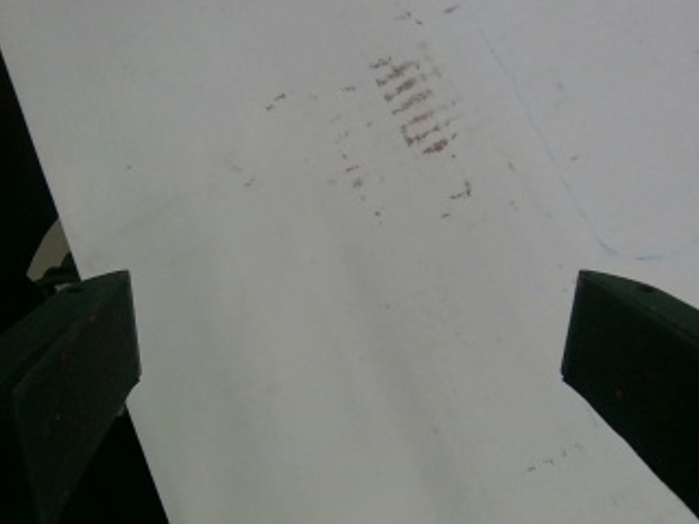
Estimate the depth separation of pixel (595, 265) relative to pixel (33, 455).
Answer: Roughly 0.241 m.
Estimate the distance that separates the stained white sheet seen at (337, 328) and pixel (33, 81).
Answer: Roughly 0.263 m.
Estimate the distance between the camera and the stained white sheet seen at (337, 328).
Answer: Roughly 0.288 m.
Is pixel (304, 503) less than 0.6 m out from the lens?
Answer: Yes.
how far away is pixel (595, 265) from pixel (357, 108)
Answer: Roughly 0.174 m.
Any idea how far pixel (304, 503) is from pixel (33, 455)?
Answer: Roughly 0.247 m.
